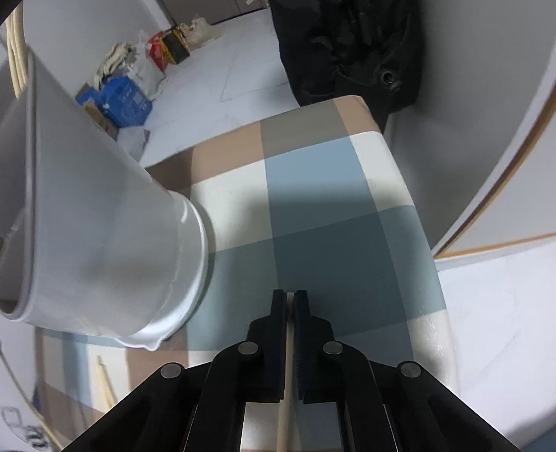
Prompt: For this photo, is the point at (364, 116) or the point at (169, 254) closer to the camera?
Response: The point at (169, 254)

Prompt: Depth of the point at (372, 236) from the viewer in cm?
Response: 13.1cm

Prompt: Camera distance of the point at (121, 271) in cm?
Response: 10.0cm

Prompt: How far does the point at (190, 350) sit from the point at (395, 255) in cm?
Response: 13.1cm

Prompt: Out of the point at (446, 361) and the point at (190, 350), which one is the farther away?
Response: The point at (190, 350)

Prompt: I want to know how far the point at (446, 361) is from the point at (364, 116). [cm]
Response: 17.2cm

